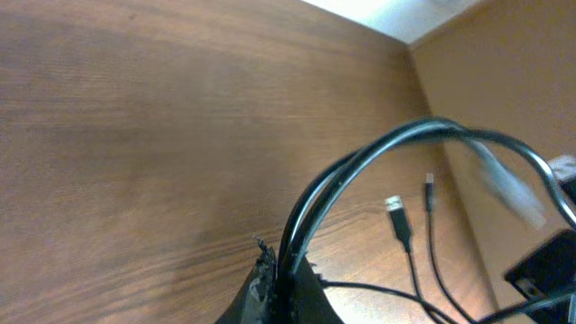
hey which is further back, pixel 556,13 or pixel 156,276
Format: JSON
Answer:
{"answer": "pixel 556,13"}
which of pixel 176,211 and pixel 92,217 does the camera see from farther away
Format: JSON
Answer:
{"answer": "pixel 176,211"}
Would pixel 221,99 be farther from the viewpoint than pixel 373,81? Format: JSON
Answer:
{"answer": false}
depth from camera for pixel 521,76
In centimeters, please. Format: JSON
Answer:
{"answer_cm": 71}
